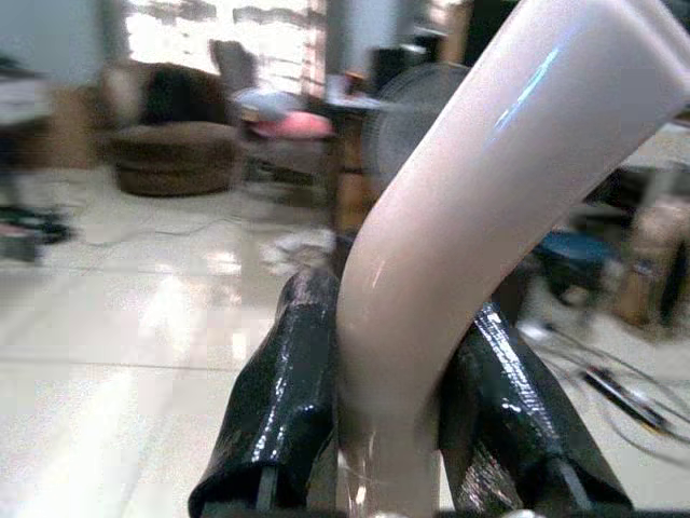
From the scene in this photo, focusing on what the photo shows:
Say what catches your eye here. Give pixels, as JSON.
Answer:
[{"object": "dustpan handle", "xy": [474, 183]}]

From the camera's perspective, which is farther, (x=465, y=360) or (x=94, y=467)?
(x=94, y=467)

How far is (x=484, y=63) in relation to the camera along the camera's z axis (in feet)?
0.213

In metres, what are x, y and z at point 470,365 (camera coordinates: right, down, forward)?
(0.018, 0.016, 0.063)

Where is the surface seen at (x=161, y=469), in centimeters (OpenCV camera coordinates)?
(-37.6, 44.6, 90.0)

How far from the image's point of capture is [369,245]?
2.63 inches

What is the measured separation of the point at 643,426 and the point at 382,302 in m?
1.347

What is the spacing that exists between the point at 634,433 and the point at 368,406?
4.274ft

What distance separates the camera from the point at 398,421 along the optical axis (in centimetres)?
7.3

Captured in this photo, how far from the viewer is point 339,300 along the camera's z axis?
0.073m

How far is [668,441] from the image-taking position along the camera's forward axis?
41.78 inches

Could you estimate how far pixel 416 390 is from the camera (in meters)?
0.070

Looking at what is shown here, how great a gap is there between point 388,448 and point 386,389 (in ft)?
0.042

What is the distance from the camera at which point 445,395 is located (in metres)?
0.070

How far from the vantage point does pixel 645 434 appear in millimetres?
1075

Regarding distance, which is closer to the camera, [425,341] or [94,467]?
[425,341]
